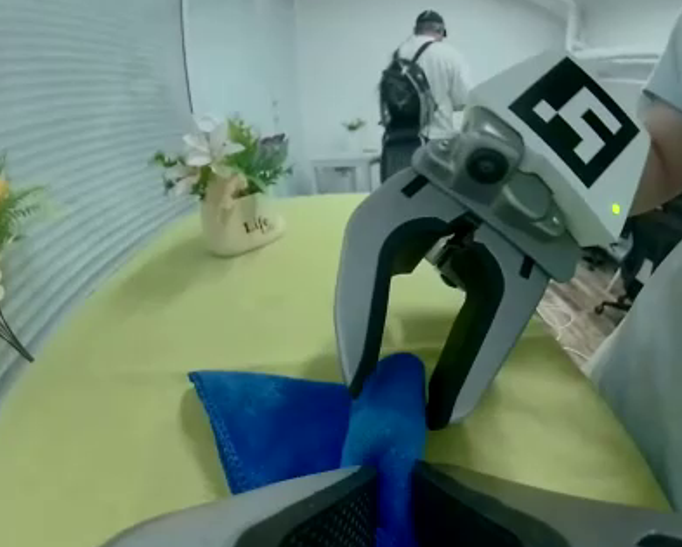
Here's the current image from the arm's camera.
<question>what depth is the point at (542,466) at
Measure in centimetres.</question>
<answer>9.3 cm</answer>
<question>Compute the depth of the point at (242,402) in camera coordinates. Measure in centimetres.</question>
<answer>15.0 cm</answer>
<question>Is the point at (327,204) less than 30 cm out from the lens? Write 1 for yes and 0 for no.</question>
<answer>0</answer>
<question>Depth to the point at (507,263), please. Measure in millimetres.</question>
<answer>113 mm</answer>
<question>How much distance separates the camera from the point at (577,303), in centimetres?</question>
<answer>141.9 cm</answer>
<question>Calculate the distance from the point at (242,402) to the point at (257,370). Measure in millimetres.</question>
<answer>36 mm</answer>
